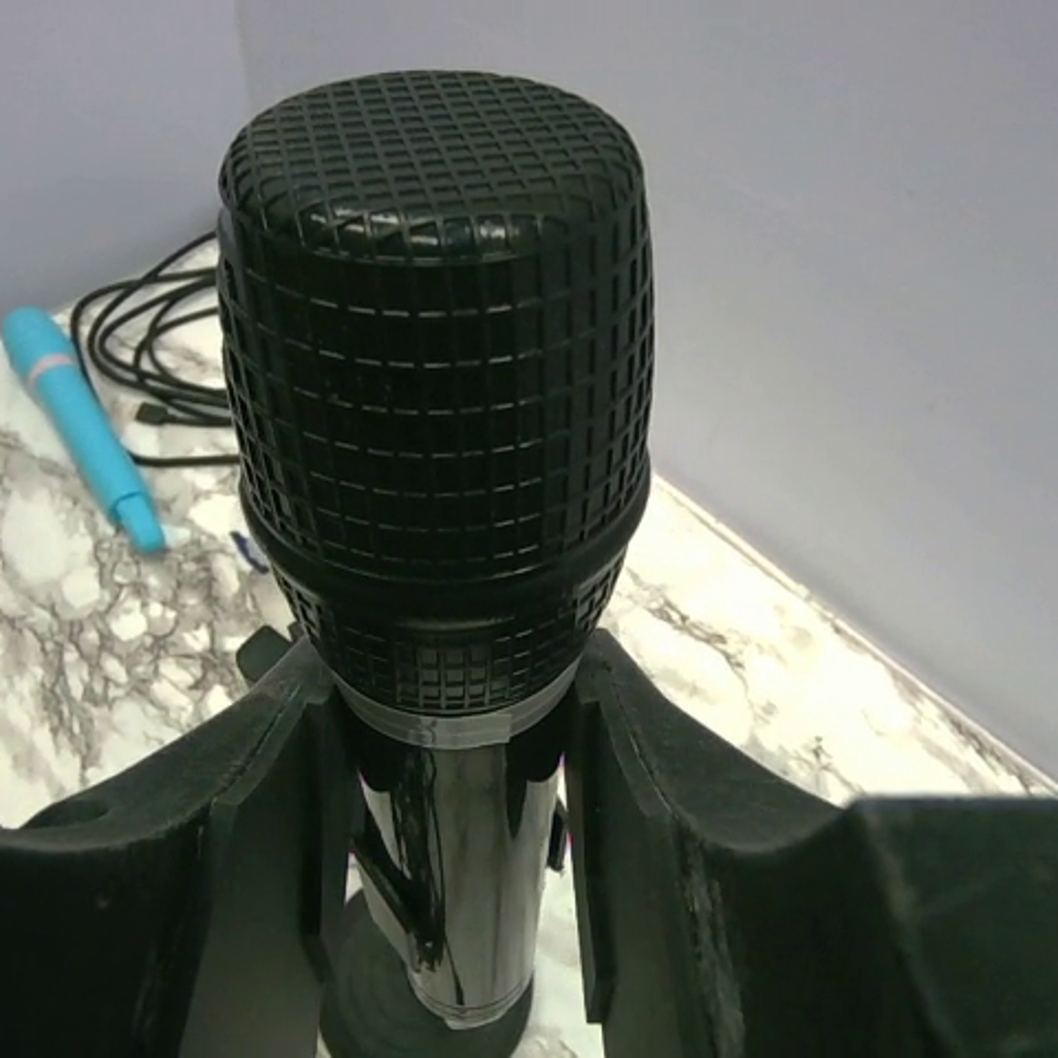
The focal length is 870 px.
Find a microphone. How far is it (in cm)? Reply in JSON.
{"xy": [435, 274], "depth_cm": 6.5}
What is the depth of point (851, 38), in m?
0.397
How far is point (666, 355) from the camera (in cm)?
59.1
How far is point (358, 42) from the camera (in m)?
0.637
